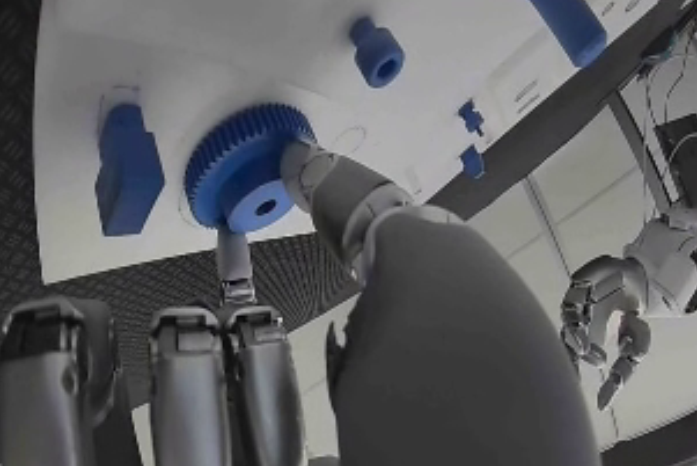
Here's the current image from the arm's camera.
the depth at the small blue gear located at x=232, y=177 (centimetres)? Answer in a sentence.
The distance between the lens and the small blue gear located at x=232, y=177 is 12.3 cm.
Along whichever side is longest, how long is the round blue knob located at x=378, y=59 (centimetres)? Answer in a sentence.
The maximum extent of the round blue knob located at x=378, y=59 is roughly 1.8 cm.
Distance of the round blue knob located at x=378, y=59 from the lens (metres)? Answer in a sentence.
The z-distance from the camera to the round blue knob located at x=378, y=59 is 0.079 m.
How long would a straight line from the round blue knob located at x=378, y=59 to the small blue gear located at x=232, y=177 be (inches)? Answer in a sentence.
The round blue knob located at x=378, y=59 and the small blue gear located at x=232, y=177 sit about 2.7 in from each other.
